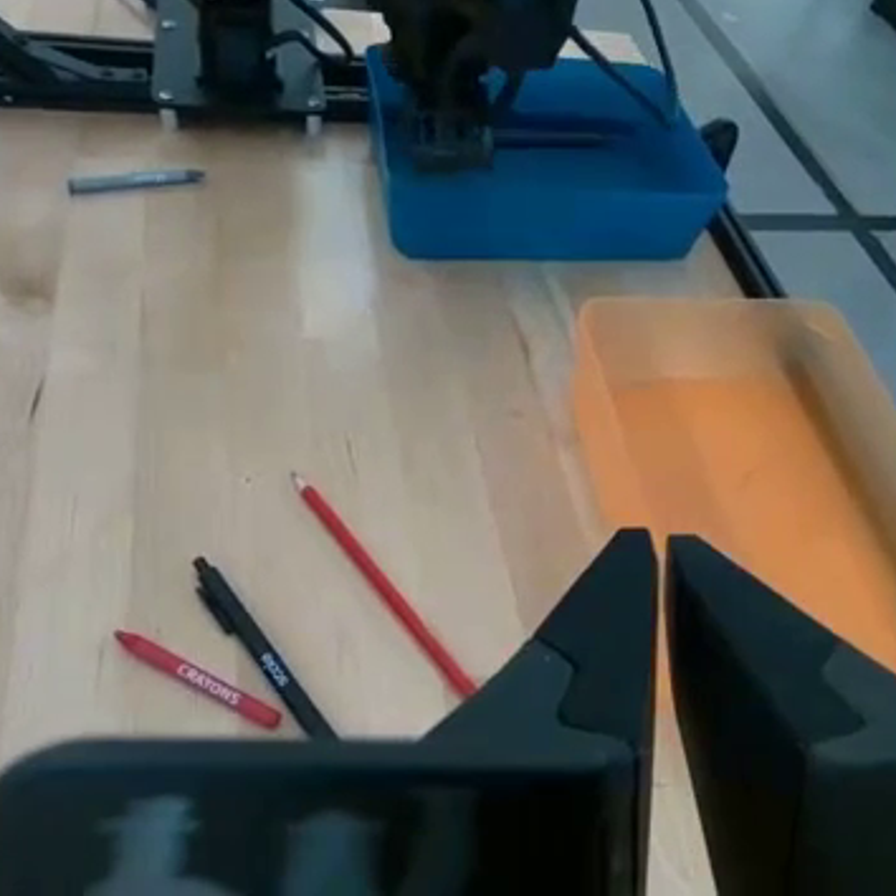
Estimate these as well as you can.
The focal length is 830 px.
### A puck slides from the black pen at pixel x=218, y=596 horizontally toward the left border of the image. Will it go over the image's central vertical line?
A) yes
B) no
B

### Someone directly in front of the camera, looking back at it, wants to face the red pencil at pixel x=312, y=499. Should they turn right or left?
A) right
B) left
A

